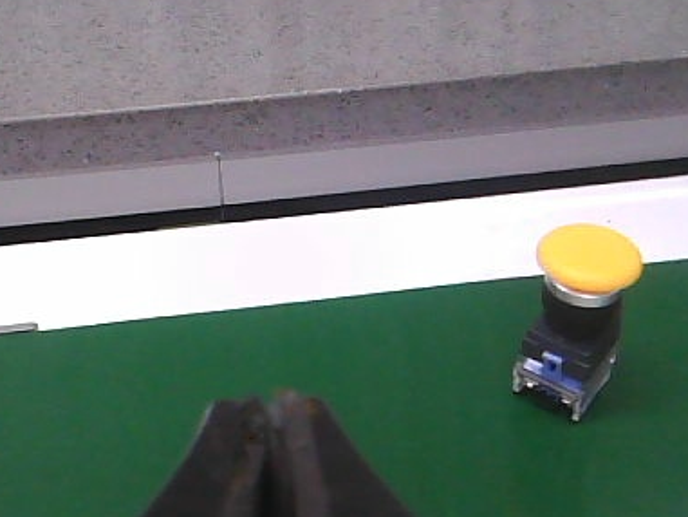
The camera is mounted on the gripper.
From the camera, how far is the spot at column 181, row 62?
22.9 inches

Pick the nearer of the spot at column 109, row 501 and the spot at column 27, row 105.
the spot at column 109, row 501

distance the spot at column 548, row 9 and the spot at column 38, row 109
13.9 inches

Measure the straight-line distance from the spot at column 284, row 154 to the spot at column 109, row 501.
11.6 inches

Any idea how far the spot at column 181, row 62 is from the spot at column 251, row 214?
4.5 inches

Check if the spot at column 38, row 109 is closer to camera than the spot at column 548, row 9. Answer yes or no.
yes

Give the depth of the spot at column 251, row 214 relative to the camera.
24.1 inches

